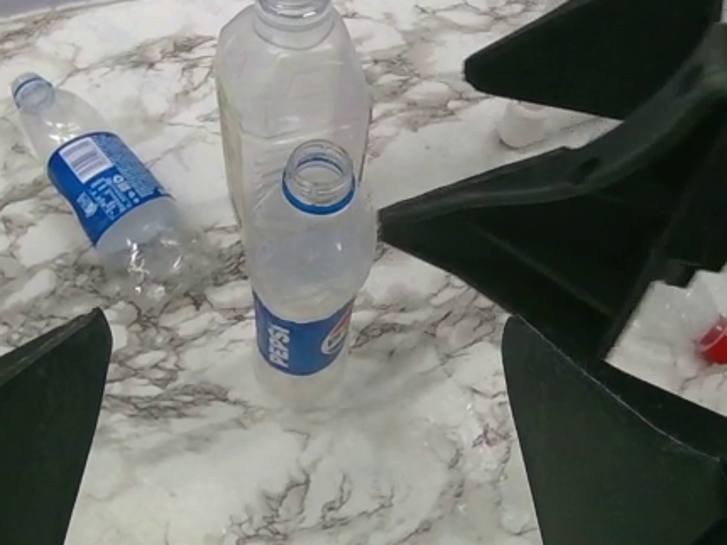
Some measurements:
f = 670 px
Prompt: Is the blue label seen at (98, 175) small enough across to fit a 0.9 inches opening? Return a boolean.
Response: False

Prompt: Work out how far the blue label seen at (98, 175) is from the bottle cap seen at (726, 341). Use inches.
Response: 18.3

